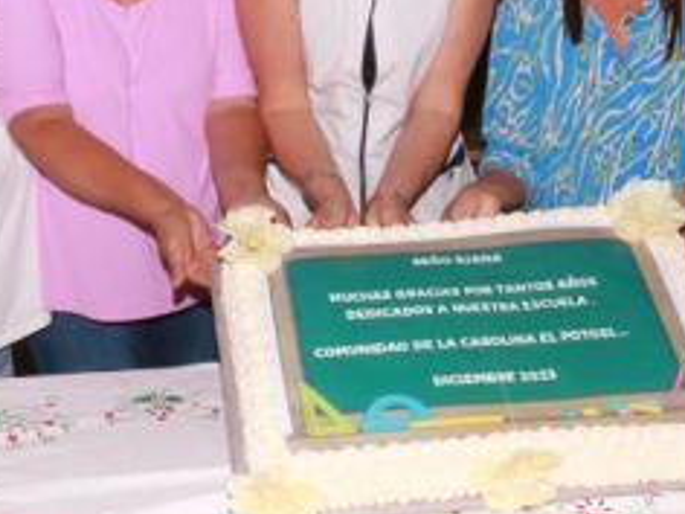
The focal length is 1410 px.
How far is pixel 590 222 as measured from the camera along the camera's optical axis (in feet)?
6.52

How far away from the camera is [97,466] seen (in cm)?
183

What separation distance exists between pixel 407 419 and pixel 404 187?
96cm

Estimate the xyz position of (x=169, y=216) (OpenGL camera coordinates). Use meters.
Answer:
(-0.28, 0.07, -2.25)

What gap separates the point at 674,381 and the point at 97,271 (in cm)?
116

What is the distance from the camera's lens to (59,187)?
2.44m

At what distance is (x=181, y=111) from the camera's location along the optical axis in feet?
8.32

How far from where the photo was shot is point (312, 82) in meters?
2.62

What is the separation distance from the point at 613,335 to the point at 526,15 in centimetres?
102

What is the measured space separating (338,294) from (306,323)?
71 mm

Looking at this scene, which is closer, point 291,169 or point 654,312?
point 654,312

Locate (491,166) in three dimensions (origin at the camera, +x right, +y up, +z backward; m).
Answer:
(0.28, 0.17, -2.67)

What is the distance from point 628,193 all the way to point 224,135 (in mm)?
862

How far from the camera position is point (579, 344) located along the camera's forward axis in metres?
1.77

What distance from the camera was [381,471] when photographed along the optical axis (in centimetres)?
163

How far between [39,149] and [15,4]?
26 cm

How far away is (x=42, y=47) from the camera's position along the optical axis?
2404 millimetres

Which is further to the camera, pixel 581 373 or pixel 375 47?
pixel 375 47

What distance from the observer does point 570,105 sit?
8.53ft

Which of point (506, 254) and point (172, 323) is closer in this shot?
point (506, 254)

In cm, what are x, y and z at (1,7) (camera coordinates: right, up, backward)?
(-60, 44, -241)
